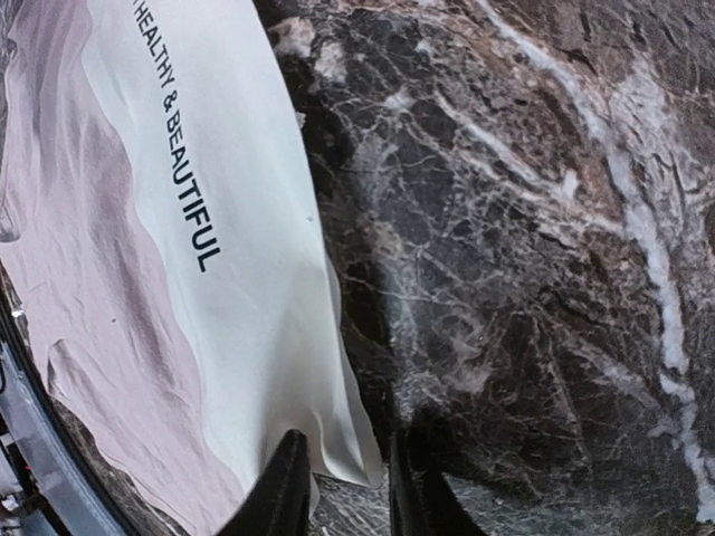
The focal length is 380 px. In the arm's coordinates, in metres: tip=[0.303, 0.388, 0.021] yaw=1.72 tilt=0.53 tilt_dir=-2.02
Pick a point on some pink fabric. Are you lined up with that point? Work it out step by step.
Pink fabric: at (80, 257)
Spot straight below the gripper: (352, 457)
Offset right in the picture: about -0.143 m
Offset up in the picture: about 0.048 m
Picture right, in the arm's axes = (cos(yaw), sin(yaw)) = (cos(1.72), sin(1.72)) = (-0.149, 0.989)
Picture up, in the arm's axes = (-sin(yaw), cos(yaw)) = (-0.989, -0.149)
Move = offset right * picture right + offset up * picture up = -0.143 * (-0.149, 0.989) + 0.048 * (-0.989, -0.149) = (-0.026, -0.149) m
Goal = tip + move = (0.303, 0.388) + (-0.026, -0.149) = (0.277, 0.239) m
Length of the move = sqrt((-0.026)^2 + (-0.149)^2) = 0.151 m
Lined up (within 0.02 m)? 0.151 >= 0.02, so no
